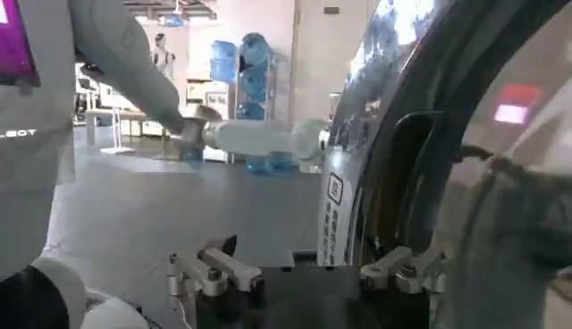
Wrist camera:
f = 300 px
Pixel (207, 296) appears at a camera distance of 13 cm.
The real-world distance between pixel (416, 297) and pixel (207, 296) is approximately 9 cm.
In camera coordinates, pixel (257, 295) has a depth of 13 cm.
